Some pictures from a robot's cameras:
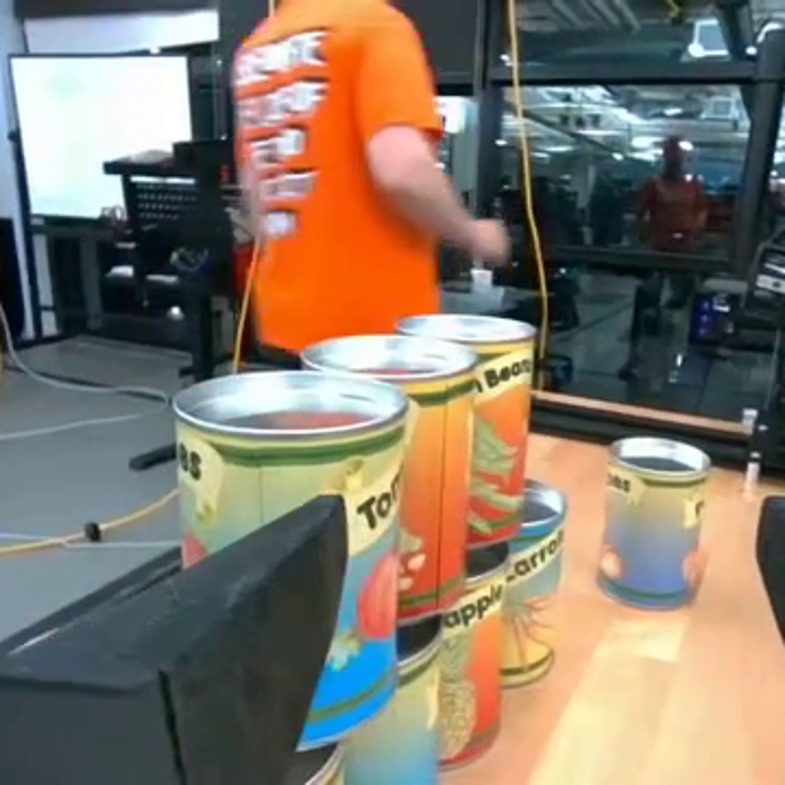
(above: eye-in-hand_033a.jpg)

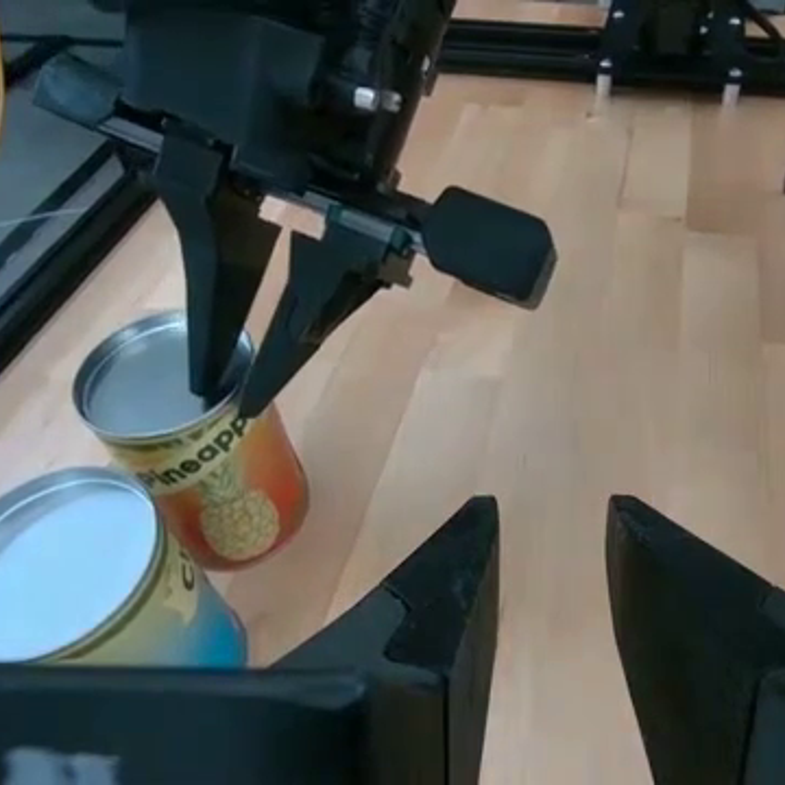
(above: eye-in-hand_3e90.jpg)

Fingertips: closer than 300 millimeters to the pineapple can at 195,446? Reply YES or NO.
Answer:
YES.
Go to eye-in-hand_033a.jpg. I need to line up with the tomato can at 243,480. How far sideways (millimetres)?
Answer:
Left by 73 millimeters.
